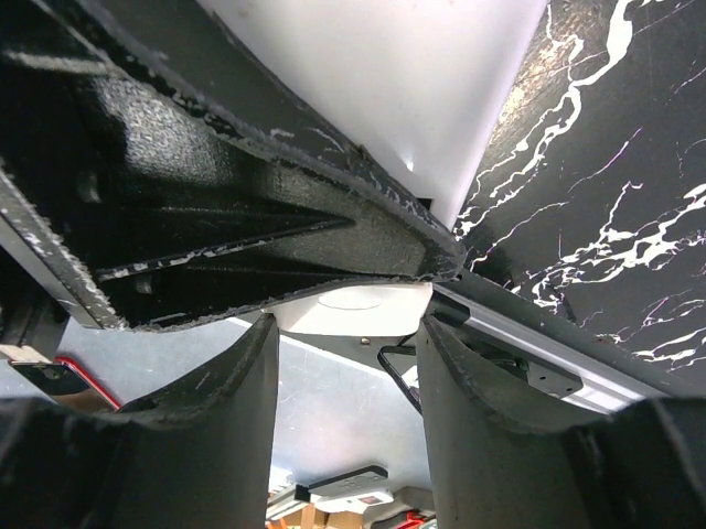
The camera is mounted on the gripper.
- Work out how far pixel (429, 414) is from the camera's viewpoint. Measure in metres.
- Somewhere near 0.116 metres.
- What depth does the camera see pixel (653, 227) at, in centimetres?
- That's 30.6 centimetres.
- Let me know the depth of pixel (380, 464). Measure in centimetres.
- The depth is 64.5 centimetres.
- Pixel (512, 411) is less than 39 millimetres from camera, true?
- nope
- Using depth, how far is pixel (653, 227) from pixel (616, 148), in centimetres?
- approx 8.1 centimetres
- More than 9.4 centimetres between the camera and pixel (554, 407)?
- nope
